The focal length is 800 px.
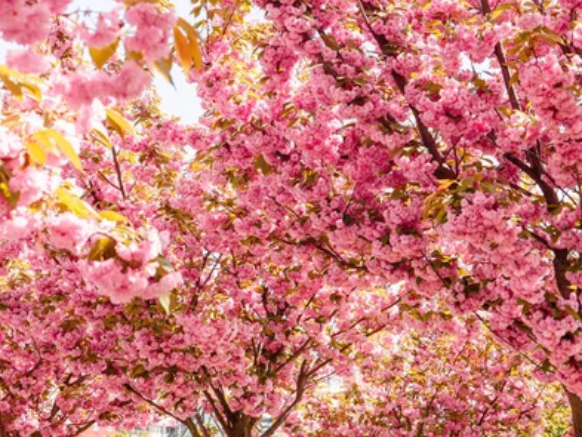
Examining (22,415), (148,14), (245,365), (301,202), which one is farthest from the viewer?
(22,415)

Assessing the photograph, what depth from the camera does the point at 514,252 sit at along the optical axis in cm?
527

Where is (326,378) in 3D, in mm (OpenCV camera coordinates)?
(469, 2138, 10857)

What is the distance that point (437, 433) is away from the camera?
11518 millimetres

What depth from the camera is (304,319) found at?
9.19 meters

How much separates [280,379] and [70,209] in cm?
666

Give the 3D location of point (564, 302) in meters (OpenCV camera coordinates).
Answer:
(1.75, 0.54, 5.31)

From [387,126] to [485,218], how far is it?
1.15 m

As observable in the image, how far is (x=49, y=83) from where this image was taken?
284cm

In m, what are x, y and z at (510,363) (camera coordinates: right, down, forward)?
(2.91, 1.93, 11.01)

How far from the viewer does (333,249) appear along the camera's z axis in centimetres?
709

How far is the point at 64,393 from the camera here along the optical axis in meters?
10.6

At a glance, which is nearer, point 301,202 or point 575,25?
point 575,25

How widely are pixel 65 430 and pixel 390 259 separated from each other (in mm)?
7446

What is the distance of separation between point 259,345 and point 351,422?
411 cm

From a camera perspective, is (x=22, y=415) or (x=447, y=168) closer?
(x=447, y=168)

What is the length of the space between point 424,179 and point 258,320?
3.61 metres

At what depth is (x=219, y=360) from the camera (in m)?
7.89

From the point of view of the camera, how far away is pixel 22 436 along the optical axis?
35.3ft

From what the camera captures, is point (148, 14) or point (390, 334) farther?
point (390, 334)

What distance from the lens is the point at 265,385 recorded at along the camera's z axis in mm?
8623

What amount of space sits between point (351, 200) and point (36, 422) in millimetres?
6569

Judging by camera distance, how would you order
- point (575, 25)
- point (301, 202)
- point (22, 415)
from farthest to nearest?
point (22, 415) > point (301, 202) > point (575, 25)
